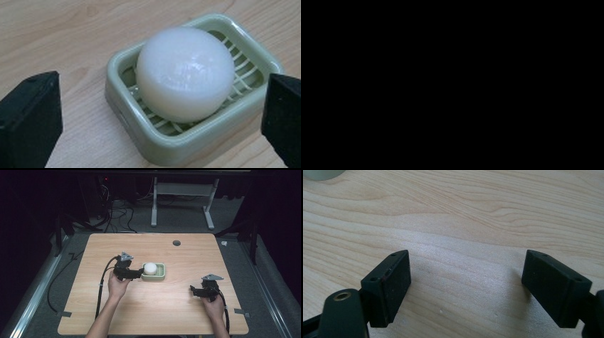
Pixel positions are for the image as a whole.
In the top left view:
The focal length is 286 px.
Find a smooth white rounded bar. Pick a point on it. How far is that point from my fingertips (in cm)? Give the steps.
Where the fingertips would meet: pixel (158, 92), depth ~ 11.4 cm
Smooth white rounded bar: pixel (185, 74), depth ~ 18.1 cm
Ahead = object depth - fingertip depth = 18.1 - 11.4 = 6.7 cm
Right of the fingertips ~ 2.3 cm
Down from the fingertips ~ -0.7 cm
Straight-line distance = sqrt(ahead**2 + right**2 + down**2) = sqrt(6.7**2 + 2.3**2 + (-0.7)**2) = 7.1 cm
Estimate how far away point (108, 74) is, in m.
0.203
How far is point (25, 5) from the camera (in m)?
0.278
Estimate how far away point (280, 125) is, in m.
0.087
